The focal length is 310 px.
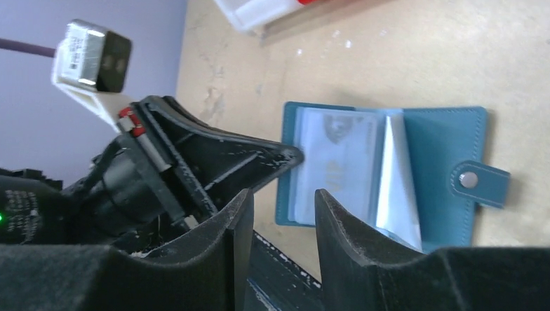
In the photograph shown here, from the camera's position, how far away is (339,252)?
7.9cm

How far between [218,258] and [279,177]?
191 mm

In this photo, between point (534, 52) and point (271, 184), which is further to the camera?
point (271, 184)

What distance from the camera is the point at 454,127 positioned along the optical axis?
202 mm

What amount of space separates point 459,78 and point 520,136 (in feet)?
0.177

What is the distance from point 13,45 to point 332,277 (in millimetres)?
688

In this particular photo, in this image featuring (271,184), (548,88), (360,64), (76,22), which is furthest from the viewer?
(271,184)

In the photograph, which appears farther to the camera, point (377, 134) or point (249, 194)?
point (377, 134)

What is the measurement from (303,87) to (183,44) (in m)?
0.423

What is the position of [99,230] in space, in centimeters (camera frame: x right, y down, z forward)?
(-13.1, 5.6, 23.0)

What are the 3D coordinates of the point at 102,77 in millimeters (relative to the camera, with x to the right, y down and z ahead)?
(-120, -54, 217)

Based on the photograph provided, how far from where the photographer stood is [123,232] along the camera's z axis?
0.788 ft

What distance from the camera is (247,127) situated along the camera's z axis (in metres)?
0.423

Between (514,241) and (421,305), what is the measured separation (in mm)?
182

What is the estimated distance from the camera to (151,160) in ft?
0.707

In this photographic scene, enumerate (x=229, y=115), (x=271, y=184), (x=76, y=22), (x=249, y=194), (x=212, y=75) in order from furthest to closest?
(x=212, y=75), (x=229, y=115), (x=271, y=184), (x=76, y=22), (x=249, y=194)

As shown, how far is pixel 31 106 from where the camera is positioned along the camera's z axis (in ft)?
1.894

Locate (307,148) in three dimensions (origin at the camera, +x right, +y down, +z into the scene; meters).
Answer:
(0.027, -0.005, 0.255)

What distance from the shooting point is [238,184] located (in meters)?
0.241

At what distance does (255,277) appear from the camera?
38.4 cm

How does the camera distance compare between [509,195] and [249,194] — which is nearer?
[249,194]

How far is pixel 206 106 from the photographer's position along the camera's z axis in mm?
541

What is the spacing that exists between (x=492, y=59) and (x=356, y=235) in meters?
0.172
